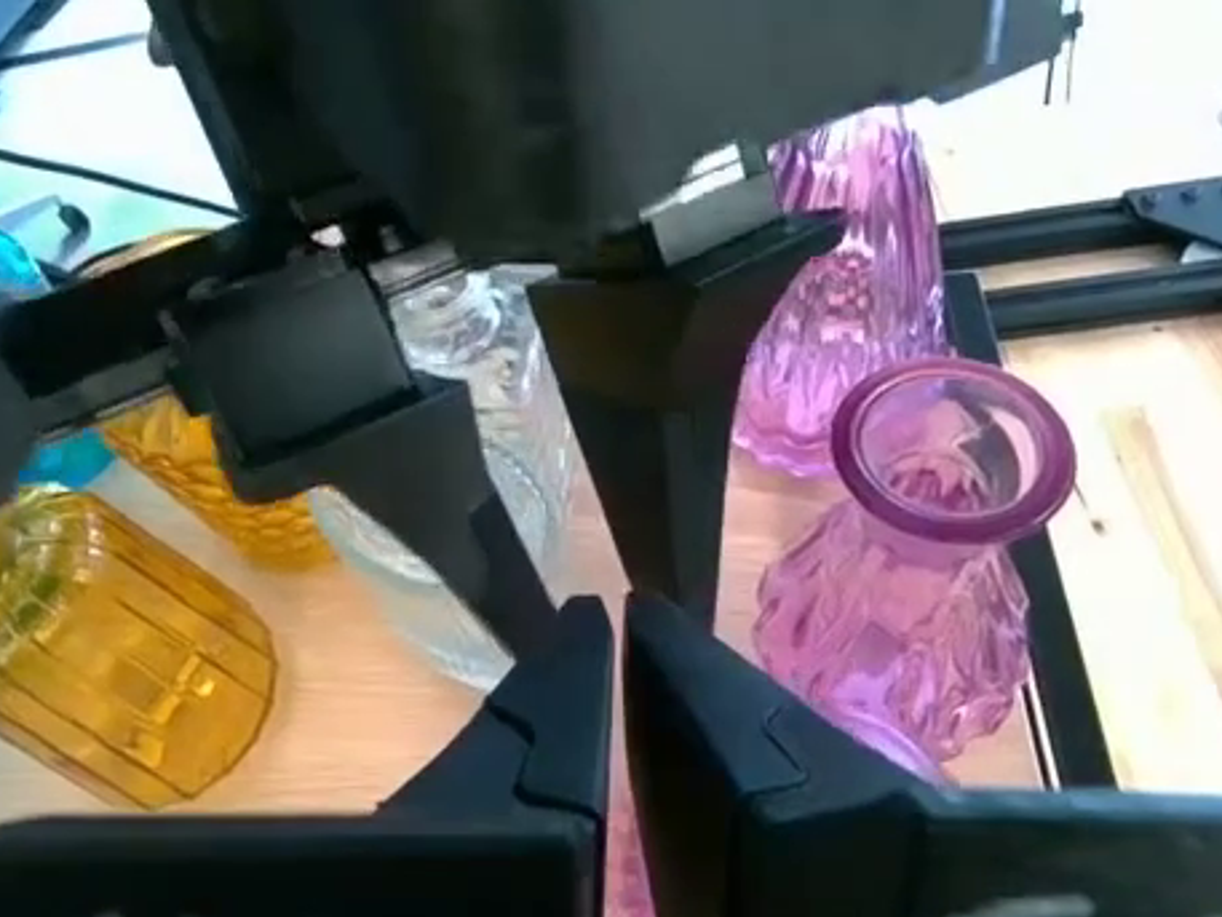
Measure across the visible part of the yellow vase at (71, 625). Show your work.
True size ≈ 5.6 cm
Endpoints: (1, 731), (136, 528)
Apparent size = √((136 − 1)² + (731 − 528)²) = 244 px
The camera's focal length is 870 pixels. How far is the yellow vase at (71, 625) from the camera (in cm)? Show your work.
Distance from the camera = focal length × true size / apparent size = 870 × 5.6 / 244 = 20.0 cm
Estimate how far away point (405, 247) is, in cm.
11.6
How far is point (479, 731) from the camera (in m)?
0.069
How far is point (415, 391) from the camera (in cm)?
11.0
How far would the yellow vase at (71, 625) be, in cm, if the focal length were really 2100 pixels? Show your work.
Distance from the camera = focal length × true size / apparent size = 2100 × 5.6 / 244 = 48.2 cm
